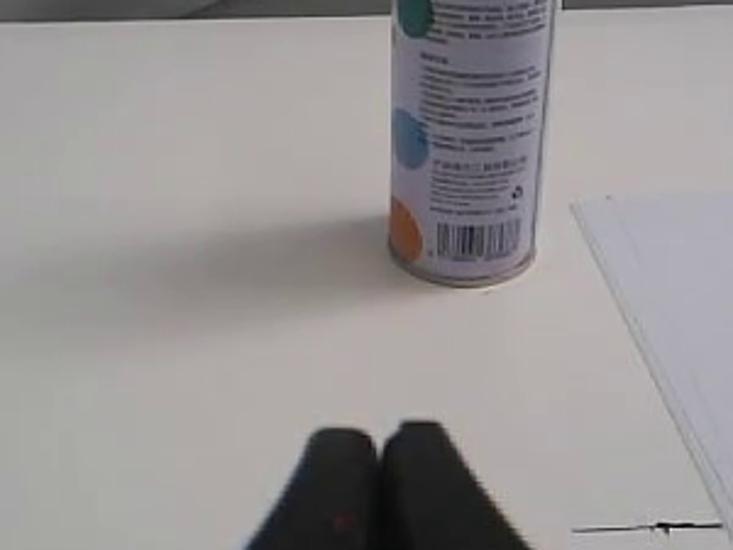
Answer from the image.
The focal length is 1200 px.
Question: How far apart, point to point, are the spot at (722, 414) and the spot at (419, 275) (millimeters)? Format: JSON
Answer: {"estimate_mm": 127}

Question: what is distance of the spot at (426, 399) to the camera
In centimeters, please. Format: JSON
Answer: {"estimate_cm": 41.3}

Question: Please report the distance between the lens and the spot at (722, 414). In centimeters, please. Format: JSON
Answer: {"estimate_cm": 40.8}

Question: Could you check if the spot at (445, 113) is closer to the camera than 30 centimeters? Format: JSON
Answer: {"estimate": false}

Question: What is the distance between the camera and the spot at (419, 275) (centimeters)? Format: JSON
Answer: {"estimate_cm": 47.3}

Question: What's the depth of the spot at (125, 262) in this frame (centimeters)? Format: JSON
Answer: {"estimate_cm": 47.9}

